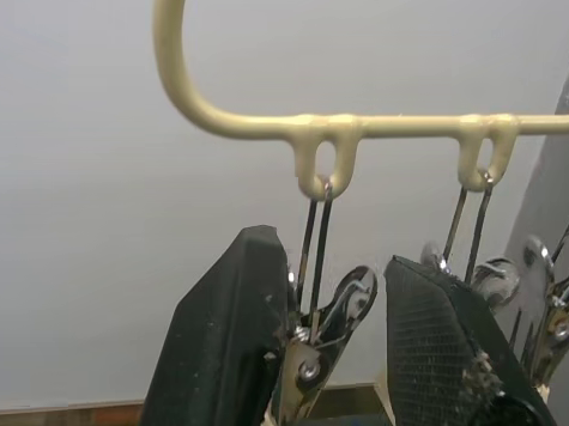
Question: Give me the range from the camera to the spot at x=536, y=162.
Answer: About 62.6 centimetres.

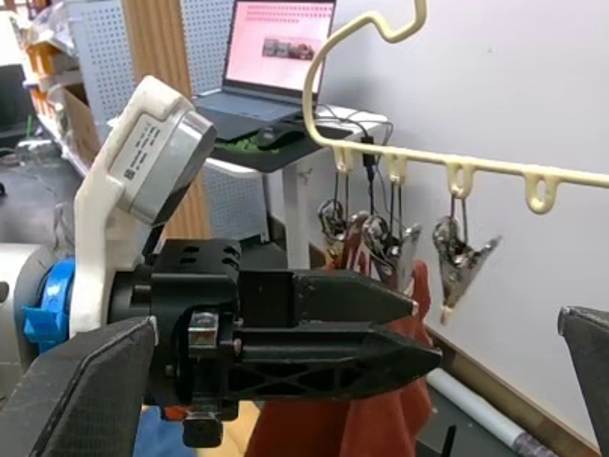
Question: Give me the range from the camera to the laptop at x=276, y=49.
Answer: About 136.7 centimetres.

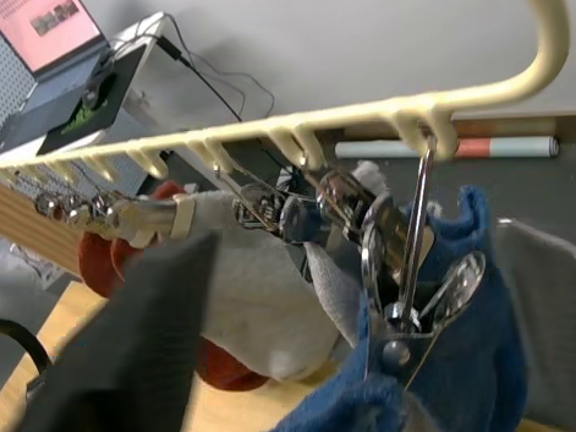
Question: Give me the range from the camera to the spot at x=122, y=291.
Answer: About 8.4 centimetres.

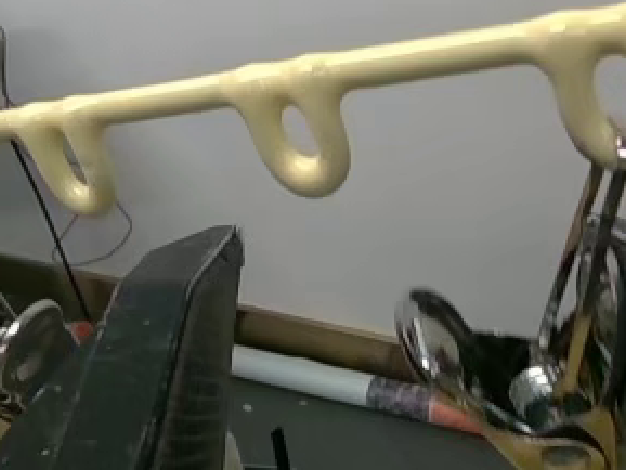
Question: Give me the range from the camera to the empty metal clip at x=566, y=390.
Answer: About 10.0 centimetres.

